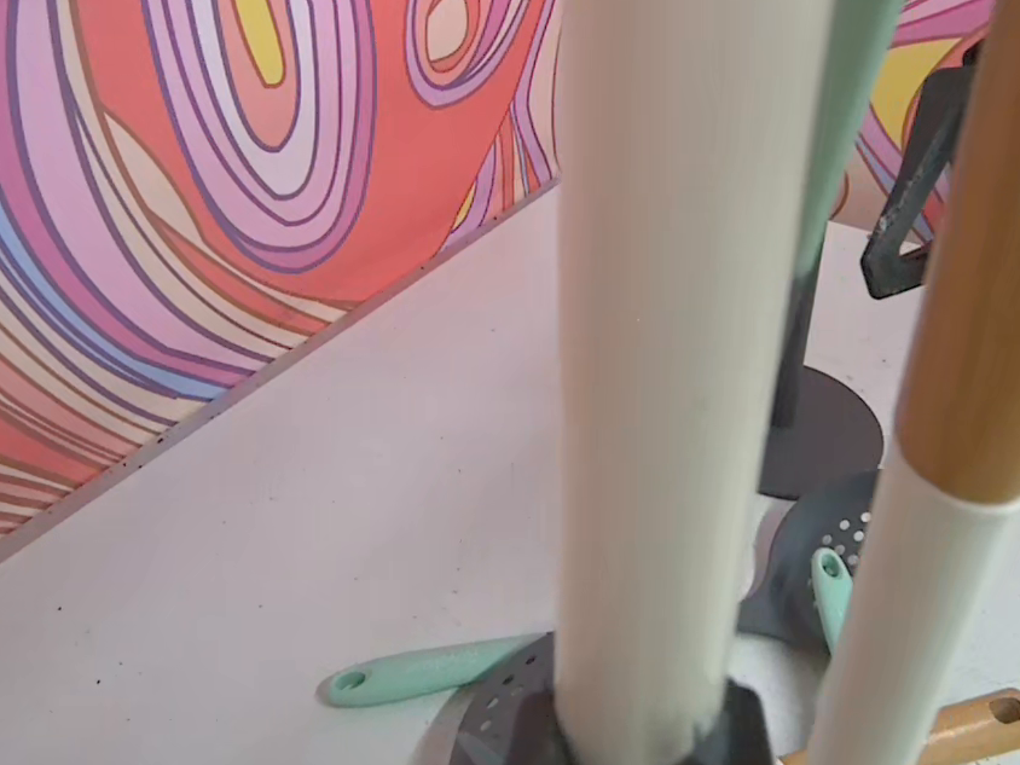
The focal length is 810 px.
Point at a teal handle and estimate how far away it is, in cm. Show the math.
Position in the image: (412, 674)
Edges: (318, 693), (512, 654)
Size in the image = sqrt((512 - 318)^2 + (693 - 654)^2) = 198 px
Actual size: about 9.1 cm
Depth = focal length * actual size / size in the image = 810 * 9.1 / 198 = 37.2 cm
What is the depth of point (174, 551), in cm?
45.1
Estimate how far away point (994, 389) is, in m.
0.08
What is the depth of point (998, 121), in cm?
7.1
